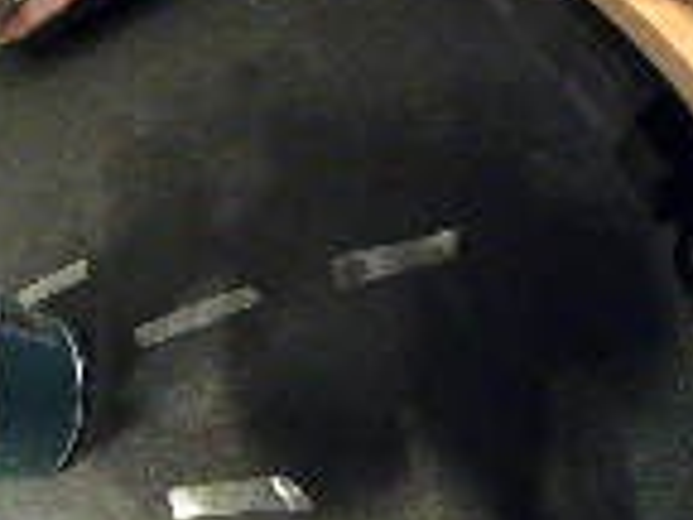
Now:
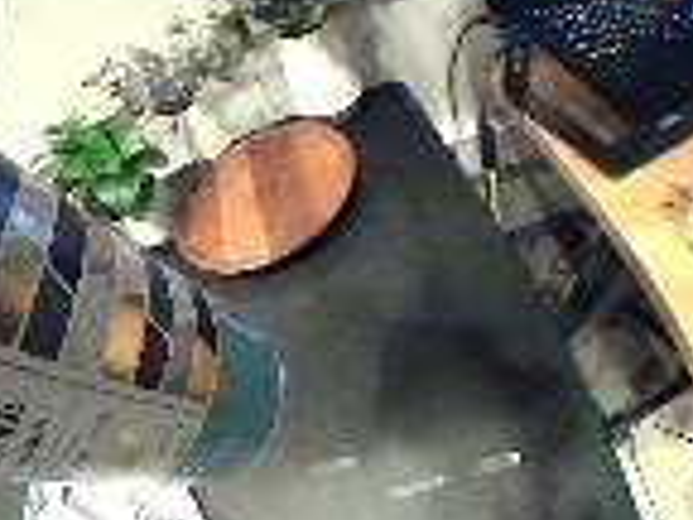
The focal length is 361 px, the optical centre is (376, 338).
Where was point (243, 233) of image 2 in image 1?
out of view
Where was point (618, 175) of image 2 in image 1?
out of view
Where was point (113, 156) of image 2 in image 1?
out of view
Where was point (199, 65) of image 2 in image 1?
out of view
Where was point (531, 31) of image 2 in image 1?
out of view
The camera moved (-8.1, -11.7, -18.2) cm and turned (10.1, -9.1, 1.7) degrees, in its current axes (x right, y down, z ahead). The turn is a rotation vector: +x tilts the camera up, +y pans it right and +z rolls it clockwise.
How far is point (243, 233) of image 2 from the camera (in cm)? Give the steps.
Same point in image 1: out of view, so can't triangulate
Depth ≈ 41.7 cm
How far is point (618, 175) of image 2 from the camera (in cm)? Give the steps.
Same point in image 1: out of view, so can't triangulate
Depth ≈ 39.3 cm
